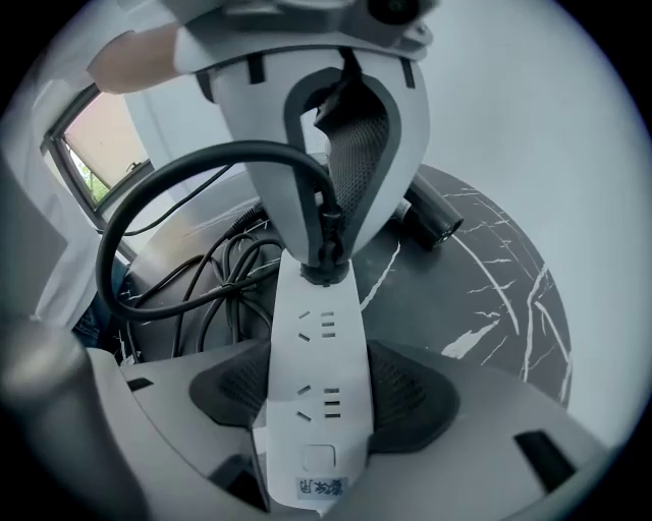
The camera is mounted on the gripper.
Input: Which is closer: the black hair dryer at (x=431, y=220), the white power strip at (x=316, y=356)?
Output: white power strip
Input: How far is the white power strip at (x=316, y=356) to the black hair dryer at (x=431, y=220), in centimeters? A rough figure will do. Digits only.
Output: 15
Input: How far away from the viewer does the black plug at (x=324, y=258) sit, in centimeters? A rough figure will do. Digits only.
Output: 10
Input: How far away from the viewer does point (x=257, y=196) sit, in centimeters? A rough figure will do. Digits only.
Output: 25
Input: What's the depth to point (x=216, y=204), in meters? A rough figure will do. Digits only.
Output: 0.26
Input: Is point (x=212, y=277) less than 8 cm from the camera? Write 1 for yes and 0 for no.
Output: 0
